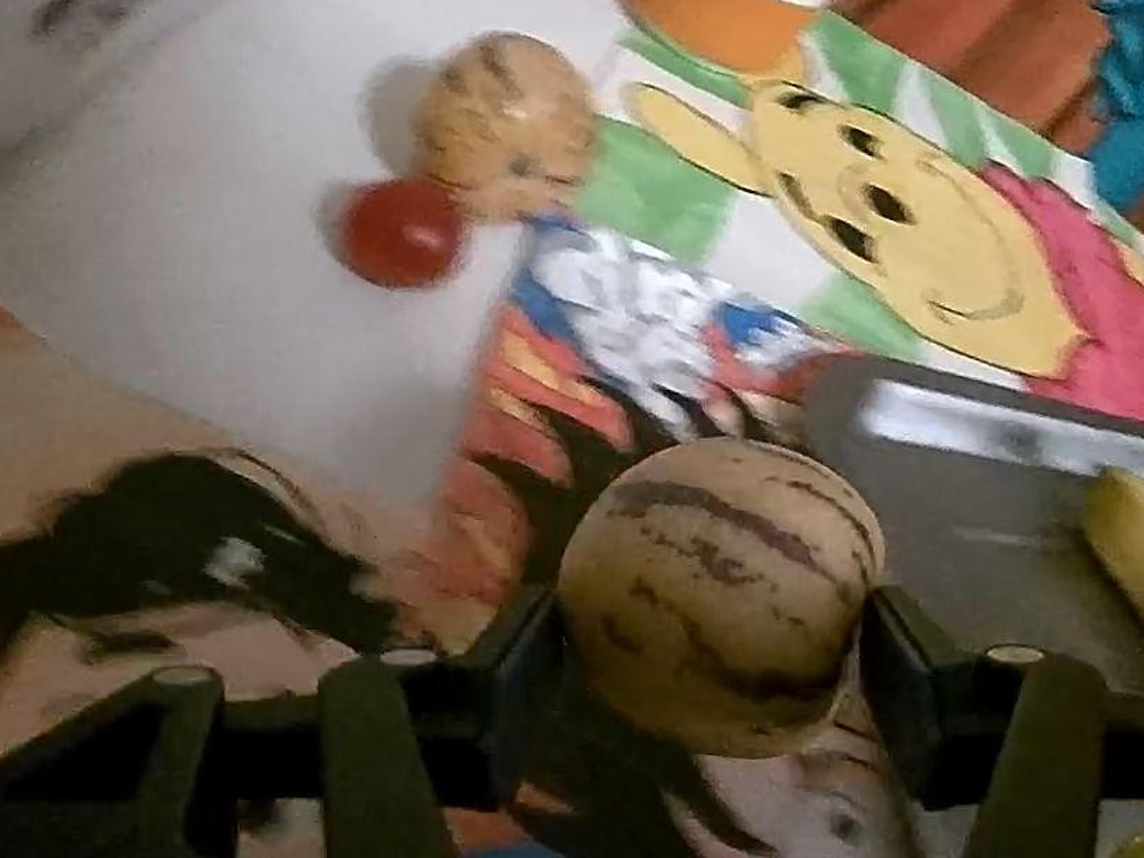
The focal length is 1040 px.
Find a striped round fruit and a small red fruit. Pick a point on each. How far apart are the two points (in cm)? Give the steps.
Striped round fruit: at (718, 575), depth ≈ 13.6 cm
Small red fruit: at (400, 233), depth ≈ 24.5 cm
Offset across the image ≈ 9.7 cm
Depth offset = 24.5 - 13.6 = 10.9 cm
Distance = √(offset across the image² + depth offset²) = √(9.7² + 10.9²) = 14.6 cm
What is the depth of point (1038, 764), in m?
0.08
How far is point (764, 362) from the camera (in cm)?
31.3
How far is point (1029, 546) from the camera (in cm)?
32.0
